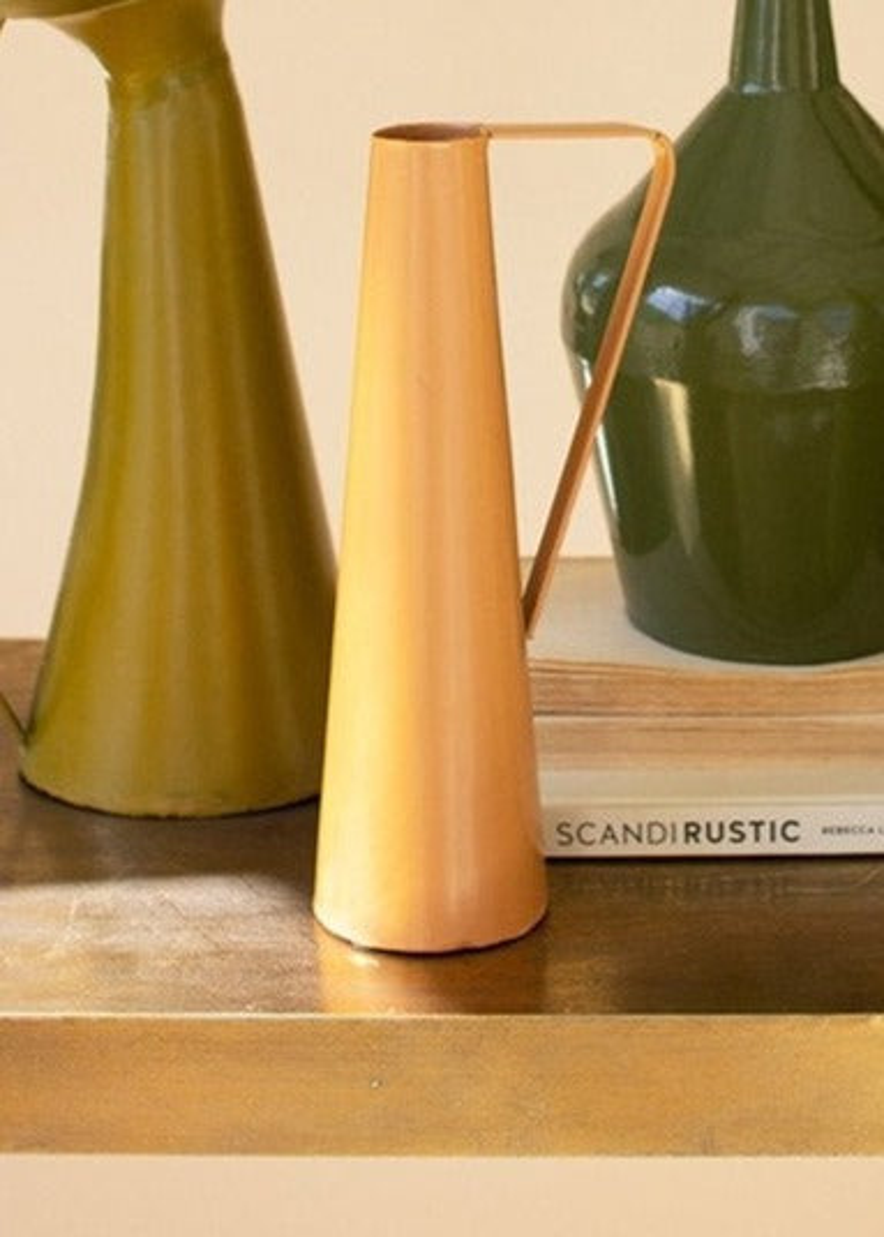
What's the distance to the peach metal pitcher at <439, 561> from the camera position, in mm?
1476 mm

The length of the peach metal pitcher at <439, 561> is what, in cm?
30.0 cm

